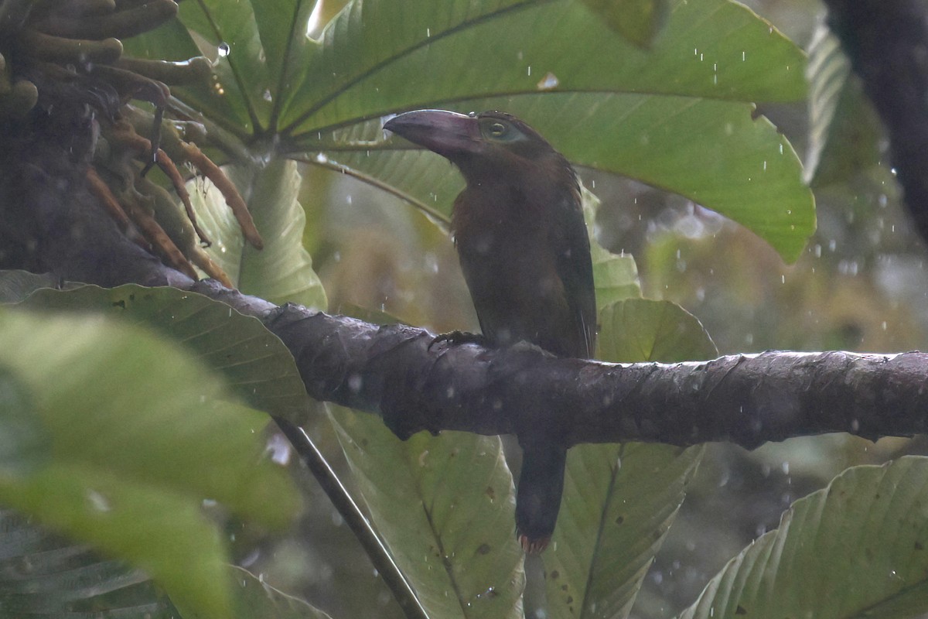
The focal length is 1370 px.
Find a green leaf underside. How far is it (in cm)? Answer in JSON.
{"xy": [626, 148], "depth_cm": 96.8}
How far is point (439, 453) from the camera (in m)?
0.893
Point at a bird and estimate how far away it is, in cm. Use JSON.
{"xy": [518, 261], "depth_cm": 110.6}
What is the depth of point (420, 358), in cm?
80.5
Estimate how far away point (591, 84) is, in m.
0.938
